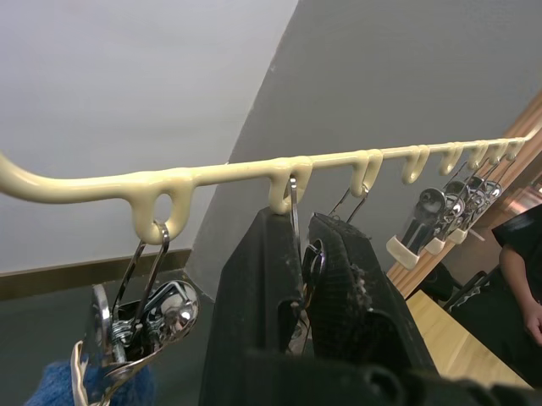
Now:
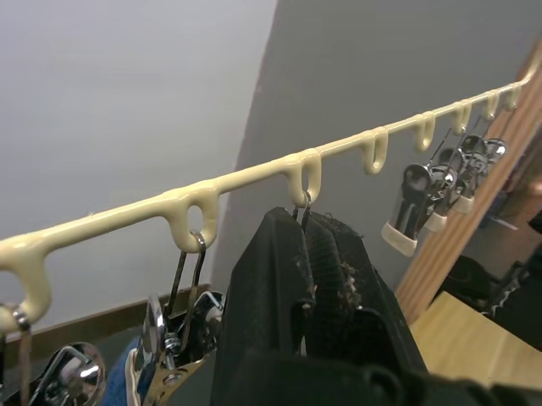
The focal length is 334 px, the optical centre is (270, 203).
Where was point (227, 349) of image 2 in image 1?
on the gripper
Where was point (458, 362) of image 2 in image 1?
hidden
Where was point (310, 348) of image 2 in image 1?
on the gripper
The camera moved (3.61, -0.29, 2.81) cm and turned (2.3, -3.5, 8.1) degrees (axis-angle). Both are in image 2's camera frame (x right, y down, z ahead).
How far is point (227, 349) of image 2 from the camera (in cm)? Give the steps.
In image 1: it moves with the camera, so can't triangulate
Estimated depth ≈ 6.2 cm
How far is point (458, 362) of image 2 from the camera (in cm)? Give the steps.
In image 1: hidden, so can't triangulate
Estimated depth ≈ 35.4 cm
